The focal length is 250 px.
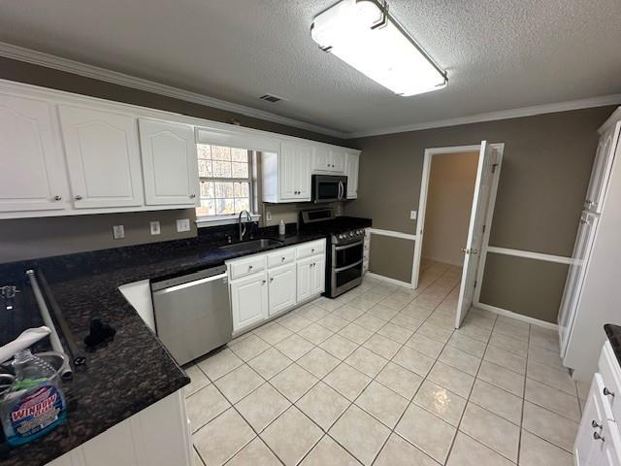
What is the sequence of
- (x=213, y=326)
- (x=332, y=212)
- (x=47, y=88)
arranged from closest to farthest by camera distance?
(x=47, y=88), (x=213, y=326), (x=332, y=212)

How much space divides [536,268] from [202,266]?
3.69 metres

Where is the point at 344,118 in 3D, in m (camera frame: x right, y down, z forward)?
(0.47, -1.55, 3.38)

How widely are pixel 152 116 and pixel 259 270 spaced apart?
165 cm

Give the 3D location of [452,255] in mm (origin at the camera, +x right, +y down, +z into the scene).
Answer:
(2896, 465, 5059)

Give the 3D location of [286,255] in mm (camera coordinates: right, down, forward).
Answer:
(-278, 267, 2902)

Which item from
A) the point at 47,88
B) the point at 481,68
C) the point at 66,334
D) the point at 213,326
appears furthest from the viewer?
the point at 213,326

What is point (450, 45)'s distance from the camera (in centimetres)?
157

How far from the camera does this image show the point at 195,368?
2199 millimetres

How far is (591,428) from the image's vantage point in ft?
4.03

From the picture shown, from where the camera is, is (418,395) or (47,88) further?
(418,395)

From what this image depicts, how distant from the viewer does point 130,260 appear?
223cm

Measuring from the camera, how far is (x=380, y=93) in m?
2.40

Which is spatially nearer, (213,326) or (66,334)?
(66,334)

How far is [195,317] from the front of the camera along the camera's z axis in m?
2.13

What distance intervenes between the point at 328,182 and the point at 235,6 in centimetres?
255

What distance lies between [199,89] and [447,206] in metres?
4.75

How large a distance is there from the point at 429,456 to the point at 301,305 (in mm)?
2031

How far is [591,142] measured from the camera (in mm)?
2521

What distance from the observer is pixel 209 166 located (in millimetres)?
2762

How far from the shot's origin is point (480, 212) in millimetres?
2797

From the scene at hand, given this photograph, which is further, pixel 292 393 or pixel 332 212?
pixel 332 212

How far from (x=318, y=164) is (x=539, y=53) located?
2372 mm
